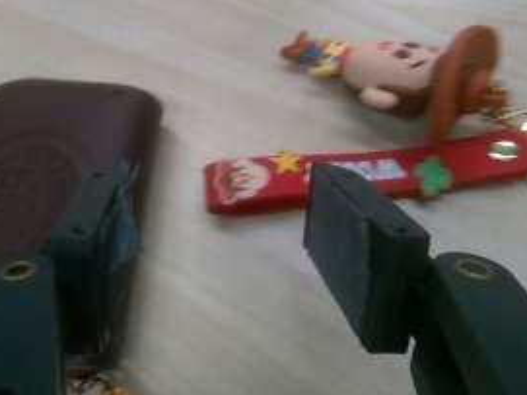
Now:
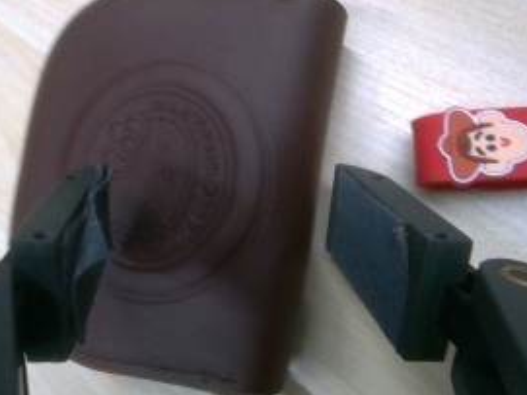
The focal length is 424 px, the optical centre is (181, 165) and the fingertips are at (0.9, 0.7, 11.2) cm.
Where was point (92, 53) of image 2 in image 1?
out of view
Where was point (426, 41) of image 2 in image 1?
[217, 124]
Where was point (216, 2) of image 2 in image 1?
[72, 93]
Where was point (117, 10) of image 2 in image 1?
[3, 98]
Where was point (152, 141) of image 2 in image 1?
[22, 186]
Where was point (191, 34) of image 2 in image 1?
[54, 112]
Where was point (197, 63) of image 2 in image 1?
[57, 131]
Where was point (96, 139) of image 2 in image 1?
out of view
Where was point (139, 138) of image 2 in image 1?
[12, 185]
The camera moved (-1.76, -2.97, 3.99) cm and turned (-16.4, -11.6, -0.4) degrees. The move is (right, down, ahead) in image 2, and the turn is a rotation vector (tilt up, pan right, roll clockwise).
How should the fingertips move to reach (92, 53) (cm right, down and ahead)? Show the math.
In image 1: out of view, so can't triangulate
Depth ≈ 12.5 cm
Right of the camera = (x - centre x) · depth / focal length = (92 - 181) · 12.5 / 424 = -2.6 cm
Down from the camera = (y - centre y) · depth / focal length = (53 - 165) · 12.5 / 424 = -3.3 cm
From the fingertips = (right, down, depth) - fingertips = (-2.6, -3.3, 12.5) - (0.9, 0.7, 11.2) = (-3.5, -4.0, 1.3) cm
Would the fingertips close on that exact spot? no
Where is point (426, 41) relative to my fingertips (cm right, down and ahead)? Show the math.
In image 1: (217, 124)
Lens distortion: small
With the camera's turn undone = (217, 124) rotated by (16.4, 11.6, 0.4) degrees = (314, -10)
Disparity in x = 314 - 426 = -112 px
Pixels from centre = 314 - 181 = 133 px
Depth = (focal length · move right - pixels from centre · move ahead) / disparity = (424 · (-1.76) - 133 · 3.99) / (-112) = (-746.24 - 530.67) / (-112) = -1276.91 / (-112) = 11.4 cm
Right of the camera = (x - centre x) · depth / focal length = (426 - 181) · 11.4 / 424 = 6.6 cm
Down from the camera = (y - centre y) · depth / focal length = (41 - 165) · 11.4 / 424 = -3.3 cm
From the fingertips = (right, down, depth) - fingertips = (6.6, -3.3, 11.4) - (0.9, 0.7, 11.2) = (5.7, -4.0, 0.2) cm
Would the fingertips close on that exact spot? no
